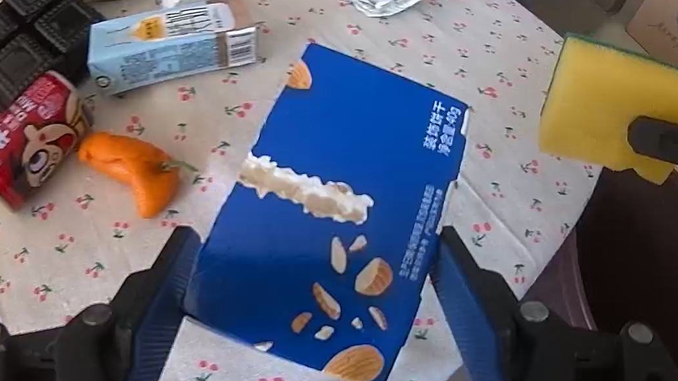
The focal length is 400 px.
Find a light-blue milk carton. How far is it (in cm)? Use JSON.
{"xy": [175, 45], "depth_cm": 25.3}
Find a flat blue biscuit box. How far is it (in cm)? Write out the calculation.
Location: (331, 204)
Edges: (239, 177), (435, 253)
Size in pixels = √((435 - 239)² + (253 - 177)²) = 210 px
Physical size ≈ 5.7 cm
Distance from the camera = focal length · physical size / size in pixels = 400 · 5.7 / 210 = 10.9 cm
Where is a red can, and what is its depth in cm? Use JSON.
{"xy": [31, 139], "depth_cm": 19.7}
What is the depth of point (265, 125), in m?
0.113
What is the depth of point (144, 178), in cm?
21.3
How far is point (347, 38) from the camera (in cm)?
32.8
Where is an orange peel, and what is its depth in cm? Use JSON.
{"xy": [135, 172], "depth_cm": 21.1}
